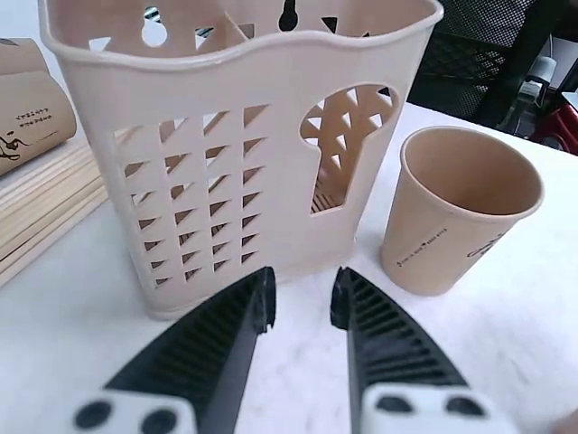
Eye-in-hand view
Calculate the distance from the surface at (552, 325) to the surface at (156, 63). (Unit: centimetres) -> 26.9
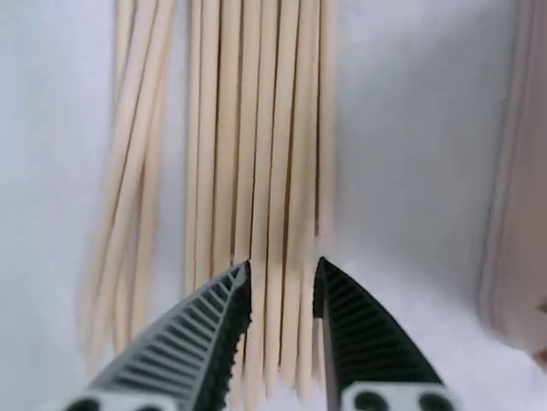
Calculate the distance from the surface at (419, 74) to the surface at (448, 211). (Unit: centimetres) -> 4.7
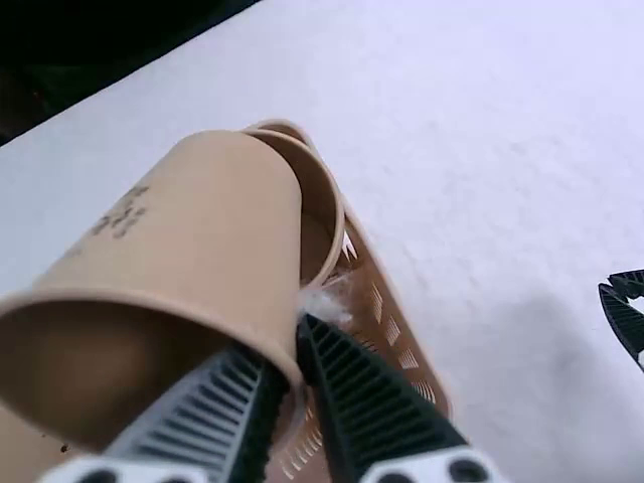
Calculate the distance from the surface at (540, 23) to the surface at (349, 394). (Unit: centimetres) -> 33.9
